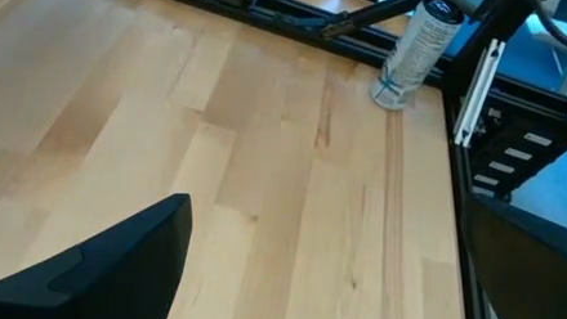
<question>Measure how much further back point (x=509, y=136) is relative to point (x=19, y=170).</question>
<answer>about 11.2 in</answer>
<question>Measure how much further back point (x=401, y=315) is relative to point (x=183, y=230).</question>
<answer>about 12.6 in</answer>
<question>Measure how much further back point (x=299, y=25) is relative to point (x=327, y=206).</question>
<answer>about 5.4 in</answer>
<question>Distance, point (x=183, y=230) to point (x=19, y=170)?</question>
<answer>about 14.9 in</answer>
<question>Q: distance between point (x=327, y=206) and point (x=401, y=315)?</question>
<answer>about 5.2 in</answer>
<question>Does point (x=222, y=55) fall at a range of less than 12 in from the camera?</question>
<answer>no</answer>
